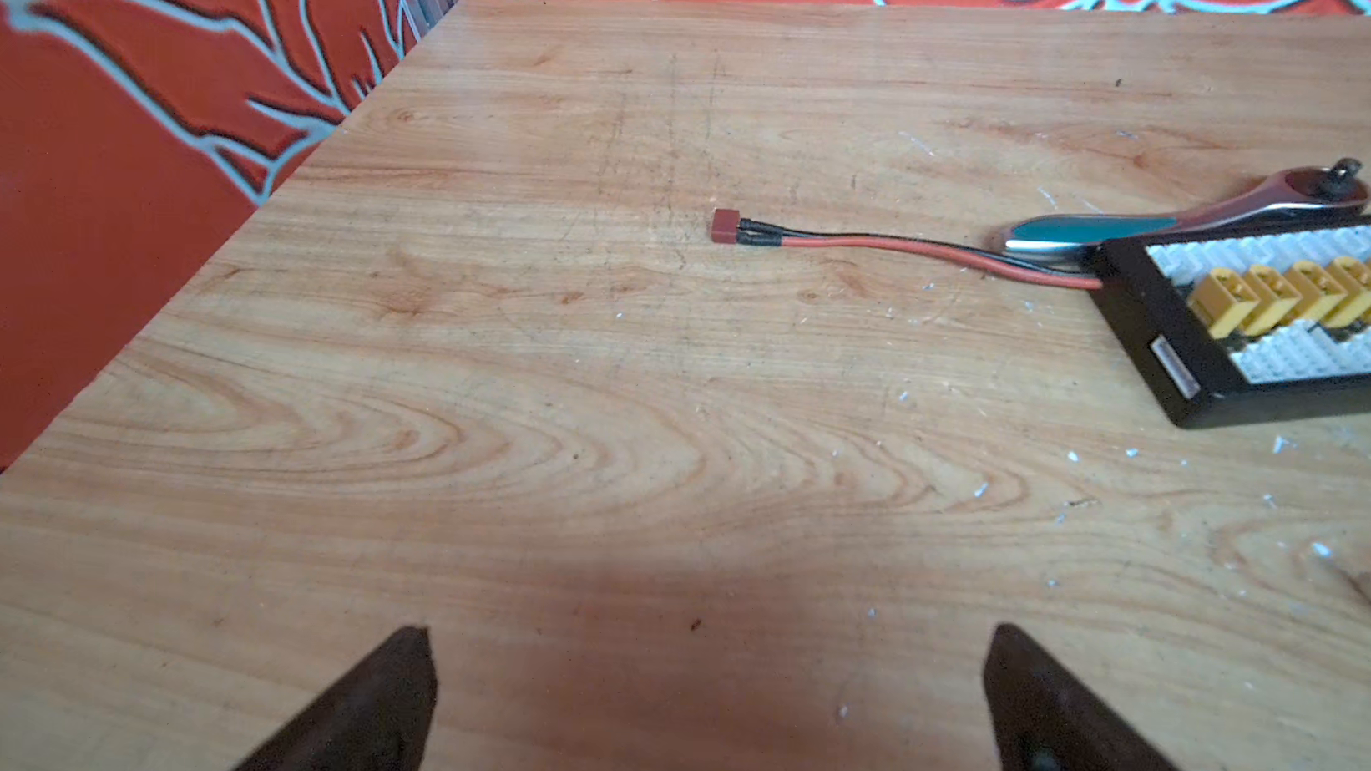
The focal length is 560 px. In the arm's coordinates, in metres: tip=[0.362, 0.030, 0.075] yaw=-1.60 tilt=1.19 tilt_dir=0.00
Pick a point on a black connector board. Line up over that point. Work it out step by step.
Black connector board: pixel (1319, 362)
Spot straight below the gripper: (717, 721)
Error right in the image ≈ 0.189 m
Error up in the image ≈ 0.084 m
Image right, in the arm's axes = (cos(yaw), sin(yaw)) = (cos(-1.60), sin(-1.60)) = (-0.029, -1.000)
Image up, in the arm's axes = (-sin(yaw), cos(yaw)) = (1.000, -0.029)
Move = error right × image right + error up × image up = 0.189 × (-0.029, -1.000) + 0.084 × (1.000, -0.029) = (0.079, -0.191) m
New position = tip + move = (0.362, 0.030) + (0.079, -0.191) = (0.441, -0.161) m
Length of the move = √(0.079² + (-0.191)²) = 0.207 m
Lined up already (within 0.02 m)? 0.207 ≥ 0.02, so no
